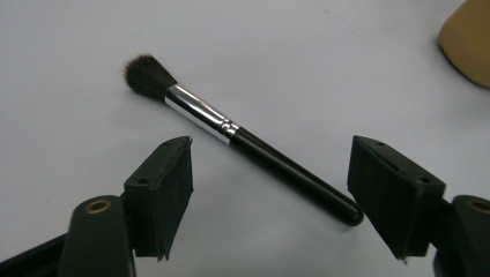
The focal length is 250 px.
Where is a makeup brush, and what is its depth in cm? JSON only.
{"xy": [150, 80], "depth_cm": 14.2}
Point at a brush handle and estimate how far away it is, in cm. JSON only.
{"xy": [303, 181], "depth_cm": 12.4}
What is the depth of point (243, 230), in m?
0.121
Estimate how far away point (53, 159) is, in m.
0.134
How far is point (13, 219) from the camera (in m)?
0.120
